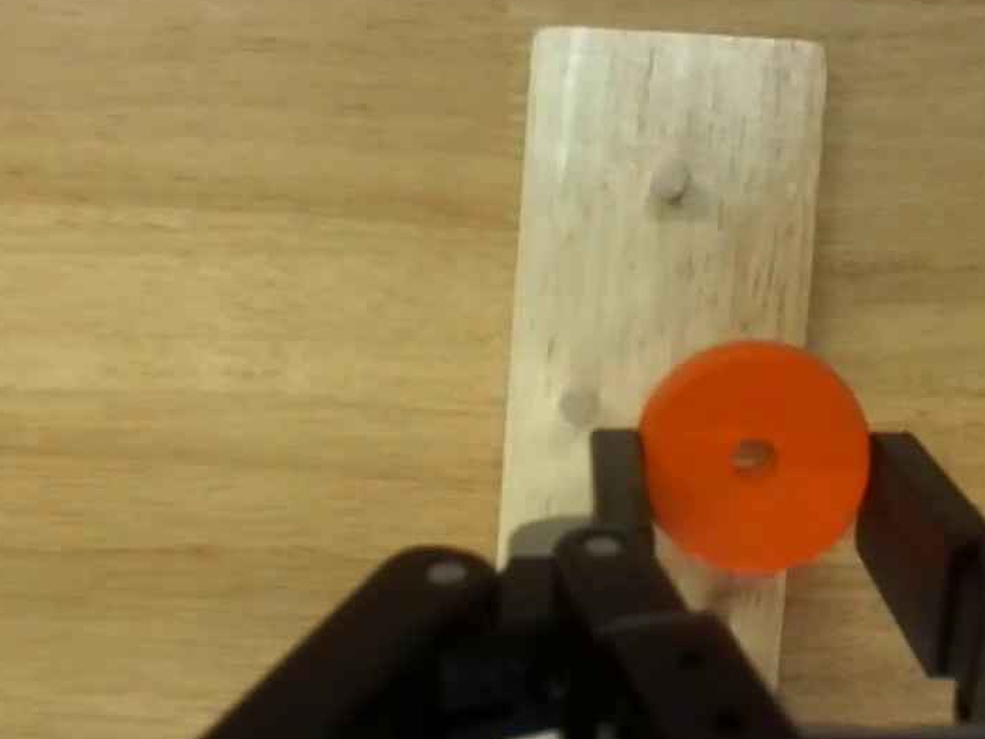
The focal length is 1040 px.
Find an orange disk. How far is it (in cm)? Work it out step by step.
Pixel: (750, 419)
Edges: (740, 343), (774, 571)
Size in pixels = sqrt((774 - 740)^2 + (571 - 343)^2) = 231 px
Actual size ≈ 3.6 cm
Distance = focal length * actual size / size in pixels = 1040 * 3.6 / 231 = 16.2 cm
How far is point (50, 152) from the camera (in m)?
0.200
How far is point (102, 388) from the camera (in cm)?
20.2
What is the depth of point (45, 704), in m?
0.205
